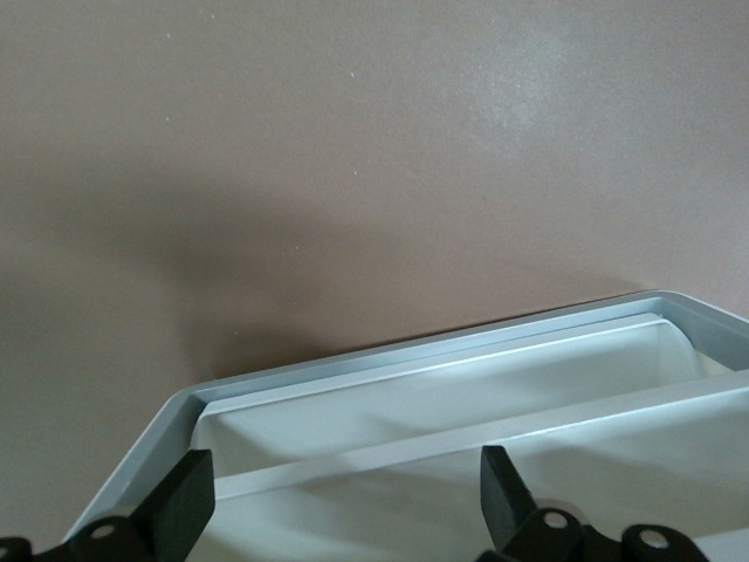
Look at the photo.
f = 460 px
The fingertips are 9.9 cm off the table.
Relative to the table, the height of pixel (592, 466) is 10.2 cm.
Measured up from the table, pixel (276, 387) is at 2.1 cm.
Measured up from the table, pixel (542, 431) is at 9.8 cm.
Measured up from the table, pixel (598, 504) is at 10.6 cm.
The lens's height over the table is 23.6 cm.
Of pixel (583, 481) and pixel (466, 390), pixel (466, 390) is lower.
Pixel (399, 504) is 10.2 cm above the table.
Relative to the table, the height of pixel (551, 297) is 0.0 cm.
